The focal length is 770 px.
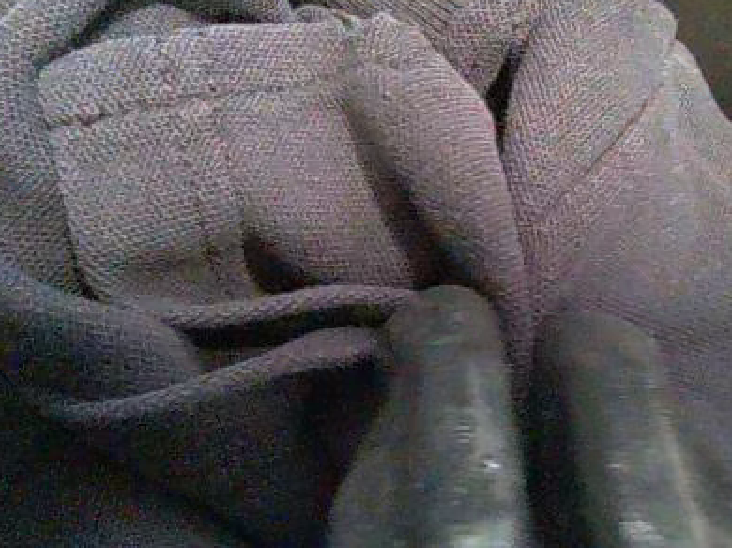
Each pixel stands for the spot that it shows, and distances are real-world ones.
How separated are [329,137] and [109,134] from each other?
0.98 inches

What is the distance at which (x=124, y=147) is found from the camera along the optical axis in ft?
0.283

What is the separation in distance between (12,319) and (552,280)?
61 mm

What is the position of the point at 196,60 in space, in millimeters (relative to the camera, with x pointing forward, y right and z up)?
(90, -20, 25)

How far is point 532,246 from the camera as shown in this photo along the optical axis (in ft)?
0.306

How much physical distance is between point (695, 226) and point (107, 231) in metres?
0.077

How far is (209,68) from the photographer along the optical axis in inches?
3.53

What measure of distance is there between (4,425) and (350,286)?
40 mm

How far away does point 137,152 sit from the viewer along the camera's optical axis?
0.087m

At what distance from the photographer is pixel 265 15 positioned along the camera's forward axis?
0.336 ft

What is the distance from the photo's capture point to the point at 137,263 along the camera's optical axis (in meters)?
0.087

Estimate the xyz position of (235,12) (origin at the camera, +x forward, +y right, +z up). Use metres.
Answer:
(0.101, -0.017, 0.035)

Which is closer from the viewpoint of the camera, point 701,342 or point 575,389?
point 575,389

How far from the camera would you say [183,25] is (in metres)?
0.099

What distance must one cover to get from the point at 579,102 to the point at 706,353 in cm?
4.0

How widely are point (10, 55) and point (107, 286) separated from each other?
0.028m

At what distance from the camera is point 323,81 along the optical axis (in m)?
0.093

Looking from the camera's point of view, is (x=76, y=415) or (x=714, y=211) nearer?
(x=76, y=415)

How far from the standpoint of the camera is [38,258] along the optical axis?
0.086 meters

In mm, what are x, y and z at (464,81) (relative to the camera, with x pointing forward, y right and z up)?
(93, 12, 24)
